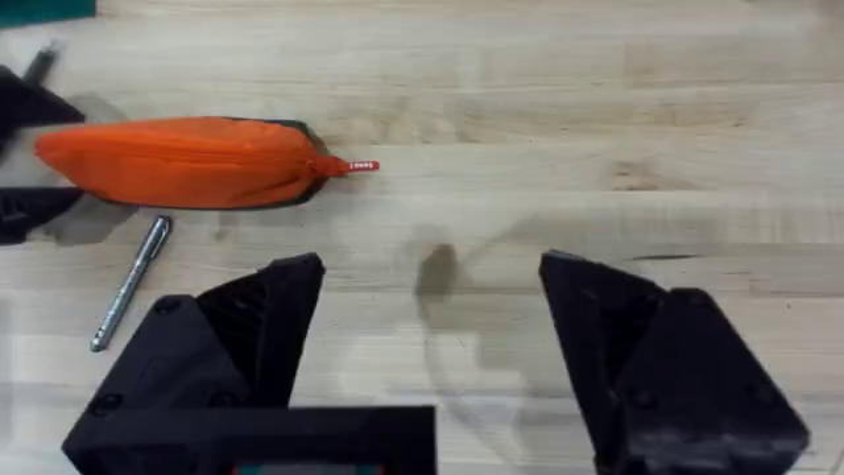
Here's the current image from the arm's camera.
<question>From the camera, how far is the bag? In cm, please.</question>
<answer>36.9</answer>
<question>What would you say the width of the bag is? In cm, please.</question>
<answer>7.9</answer>
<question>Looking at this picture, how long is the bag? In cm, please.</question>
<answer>27.2</answer>
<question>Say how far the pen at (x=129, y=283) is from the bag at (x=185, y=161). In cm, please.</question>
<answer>16.6</answer>
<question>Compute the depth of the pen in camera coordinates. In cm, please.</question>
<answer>45.6</answer>
